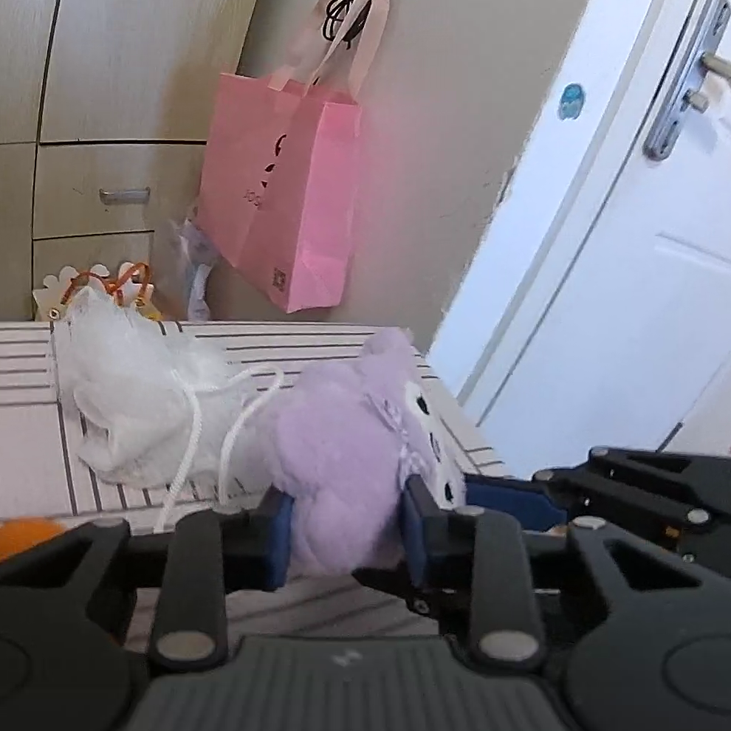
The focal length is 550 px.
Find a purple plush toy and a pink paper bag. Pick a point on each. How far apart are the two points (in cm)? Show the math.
Purple plush toy: pixel (357, 426), depth ≈ 14.9 cm
Pink paper bag: pixel (278, 190), depth ≈ 65.9 cm
Difference in the image plane ≈ 24.2 cm
Depth difference = 65.9 − 14.9 = 51.0 cm
Distance = √(difference in the image plane² + depth difference²) = √(24.2² + 51.0²) = 56.5 cm
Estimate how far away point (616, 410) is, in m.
0.924
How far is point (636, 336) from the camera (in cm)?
77.2
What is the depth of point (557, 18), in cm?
40.3
